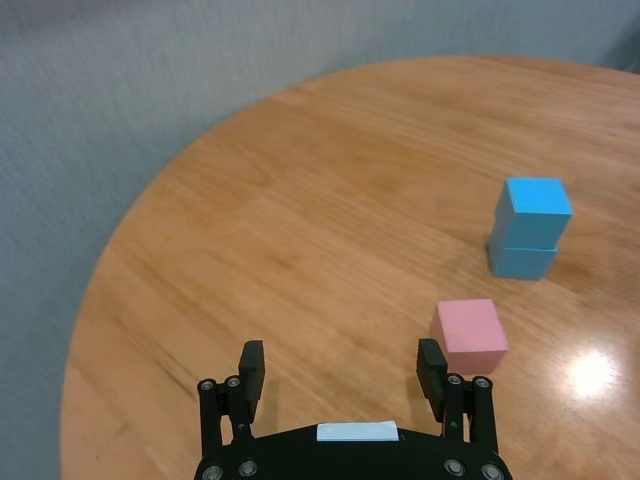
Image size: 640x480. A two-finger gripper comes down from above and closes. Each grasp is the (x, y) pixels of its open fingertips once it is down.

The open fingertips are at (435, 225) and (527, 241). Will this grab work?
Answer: No

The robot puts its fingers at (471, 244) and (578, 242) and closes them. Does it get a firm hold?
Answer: Yes

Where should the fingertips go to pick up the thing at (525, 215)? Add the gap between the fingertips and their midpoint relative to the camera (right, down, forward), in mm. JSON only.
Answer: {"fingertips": [[476, 230], [567, 233]], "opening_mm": 53, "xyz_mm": [127, -8, 241]}

